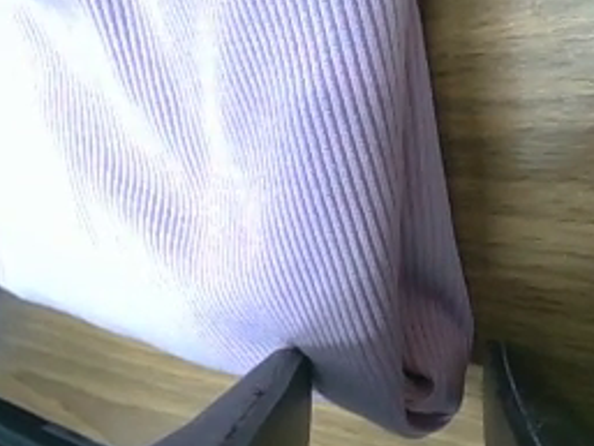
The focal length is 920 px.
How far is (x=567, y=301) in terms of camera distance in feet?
0.428

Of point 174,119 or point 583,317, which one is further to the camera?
point 174,119

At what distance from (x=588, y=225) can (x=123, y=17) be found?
0.078 meters

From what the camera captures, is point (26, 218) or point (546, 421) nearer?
point (546, 421)

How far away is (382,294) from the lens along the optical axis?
134 mm

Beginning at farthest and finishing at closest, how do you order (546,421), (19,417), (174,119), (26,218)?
(19,417) > (26,218) > (174,119) > (546,421)

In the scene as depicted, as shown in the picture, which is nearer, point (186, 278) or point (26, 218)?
point (186, 278)

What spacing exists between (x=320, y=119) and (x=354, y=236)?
1.8cm

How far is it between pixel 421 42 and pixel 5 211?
11.8 centimetres

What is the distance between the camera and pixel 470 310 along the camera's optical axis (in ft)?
0.469

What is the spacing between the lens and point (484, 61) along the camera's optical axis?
0.397ft

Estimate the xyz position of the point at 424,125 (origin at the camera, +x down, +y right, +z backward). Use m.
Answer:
(-0.014, 0.018, -0.129)

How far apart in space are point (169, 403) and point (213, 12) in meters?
0.149

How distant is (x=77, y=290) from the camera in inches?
7.97

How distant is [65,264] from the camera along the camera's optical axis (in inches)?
7.83

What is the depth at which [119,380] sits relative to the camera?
0.272 metres

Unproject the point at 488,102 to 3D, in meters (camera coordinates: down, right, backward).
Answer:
(-0.016, 0.026, -0.124)

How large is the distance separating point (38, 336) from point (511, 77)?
0.219m

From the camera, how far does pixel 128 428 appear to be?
11.30 inches

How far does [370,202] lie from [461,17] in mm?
28

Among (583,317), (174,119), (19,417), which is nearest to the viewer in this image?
(583,317)

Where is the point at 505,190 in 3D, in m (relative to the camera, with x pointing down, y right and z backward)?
(-0.005, 0.030, -0.129)

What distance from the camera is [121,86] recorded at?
0.157 meters
